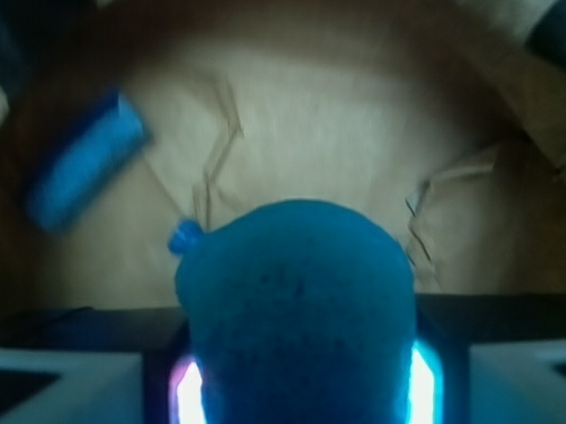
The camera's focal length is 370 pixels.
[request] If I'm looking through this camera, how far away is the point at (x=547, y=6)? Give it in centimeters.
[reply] ~8.6 centimeters
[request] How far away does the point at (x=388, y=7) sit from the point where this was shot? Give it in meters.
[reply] ~0.154 meters
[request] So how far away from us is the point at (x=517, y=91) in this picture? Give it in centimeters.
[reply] ~12.5 centimeters
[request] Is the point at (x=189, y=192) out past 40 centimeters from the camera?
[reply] no
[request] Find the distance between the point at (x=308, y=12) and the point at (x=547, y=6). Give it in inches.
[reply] ~3.9 inches
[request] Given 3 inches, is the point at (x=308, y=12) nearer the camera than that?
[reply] no
